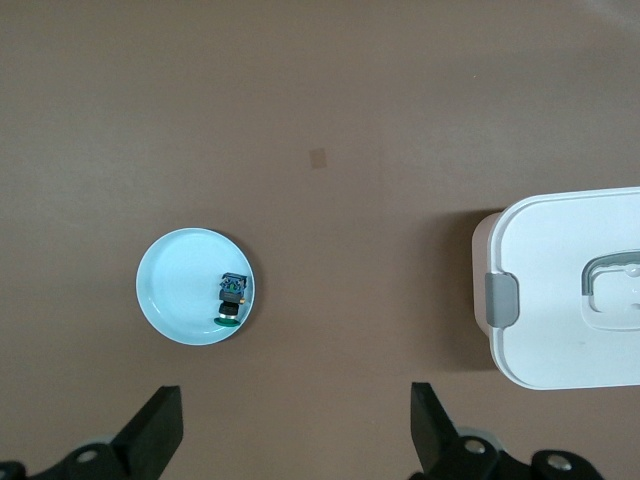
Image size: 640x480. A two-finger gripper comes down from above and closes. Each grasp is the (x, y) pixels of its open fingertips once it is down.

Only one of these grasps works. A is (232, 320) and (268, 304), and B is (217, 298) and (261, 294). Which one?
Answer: B

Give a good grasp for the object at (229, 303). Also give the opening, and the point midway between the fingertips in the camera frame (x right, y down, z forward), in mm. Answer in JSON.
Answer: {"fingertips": [[212, 311], [231, 341]], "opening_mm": 55, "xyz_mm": [-160, 130, 612]}

